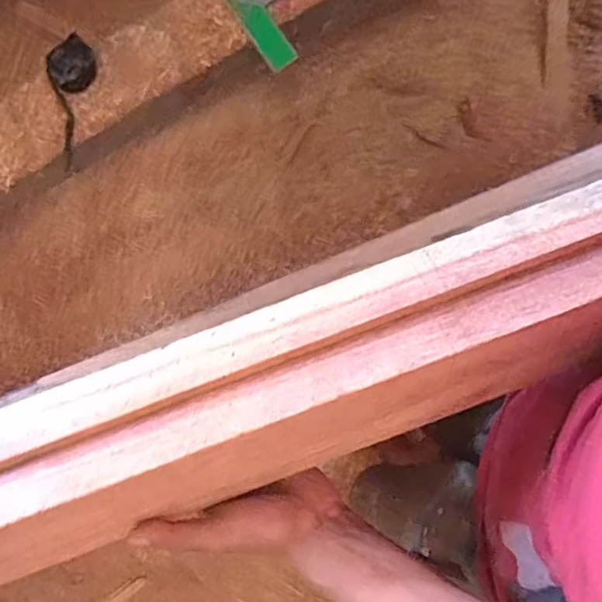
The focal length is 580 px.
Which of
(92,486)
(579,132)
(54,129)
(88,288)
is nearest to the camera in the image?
(92,486)

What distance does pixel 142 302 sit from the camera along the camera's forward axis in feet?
3.153

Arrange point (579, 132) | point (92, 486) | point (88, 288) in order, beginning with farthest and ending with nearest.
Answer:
point (579, 132) → point (88, 288) → point (92, 486)

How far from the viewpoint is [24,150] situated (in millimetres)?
796

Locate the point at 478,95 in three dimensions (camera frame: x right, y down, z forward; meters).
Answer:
(0.365, -0.423, 1.288)

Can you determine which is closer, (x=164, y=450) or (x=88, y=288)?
(x=164, y=450)

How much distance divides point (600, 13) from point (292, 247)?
780 millimetres

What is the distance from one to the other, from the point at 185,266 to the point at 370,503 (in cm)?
47.2

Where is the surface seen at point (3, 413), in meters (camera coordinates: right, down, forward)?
(-0.180, 0.068, 0.331)

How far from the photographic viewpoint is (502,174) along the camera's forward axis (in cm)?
125.8

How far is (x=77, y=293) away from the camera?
0.994m

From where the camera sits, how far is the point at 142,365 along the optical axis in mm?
336

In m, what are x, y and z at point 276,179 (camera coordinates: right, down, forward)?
(-0.048, -0.212, 1.060)

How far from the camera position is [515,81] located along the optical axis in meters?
1.276

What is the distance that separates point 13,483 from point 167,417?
0.322 ft

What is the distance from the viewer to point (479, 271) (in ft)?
1.116

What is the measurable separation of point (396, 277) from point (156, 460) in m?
0.174

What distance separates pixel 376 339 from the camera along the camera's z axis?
339mm

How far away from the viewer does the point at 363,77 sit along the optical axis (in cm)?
126.2

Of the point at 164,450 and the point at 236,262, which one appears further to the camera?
the point at 236,262

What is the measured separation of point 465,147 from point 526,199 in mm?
762

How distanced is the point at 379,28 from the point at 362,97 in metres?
0.164

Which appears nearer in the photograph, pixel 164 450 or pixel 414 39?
pixel 164 450
